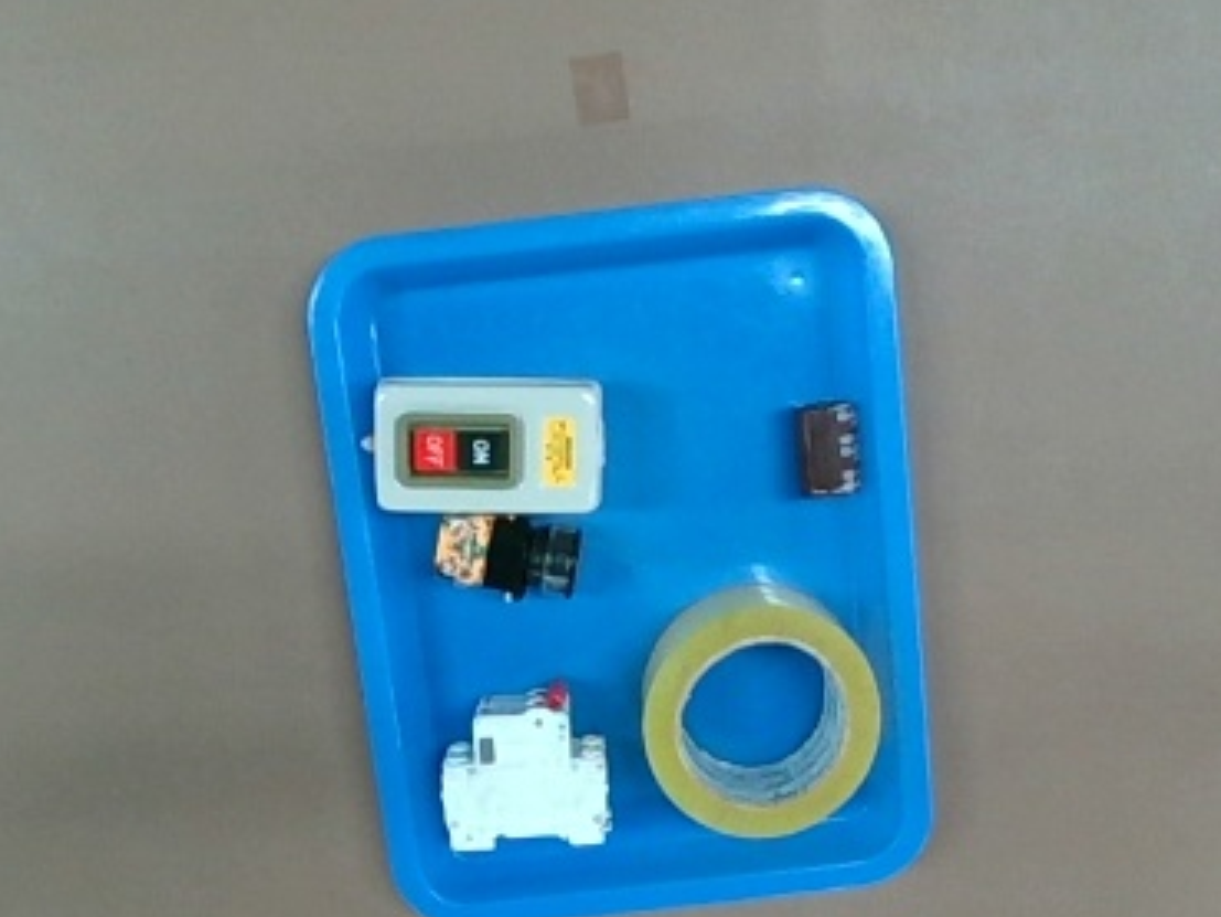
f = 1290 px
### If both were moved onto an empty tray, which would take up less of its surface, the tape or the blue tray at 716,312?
the tape

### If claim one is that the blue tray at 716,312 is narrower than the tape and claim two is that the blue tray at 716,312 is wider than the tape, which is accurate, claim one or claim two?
claim two

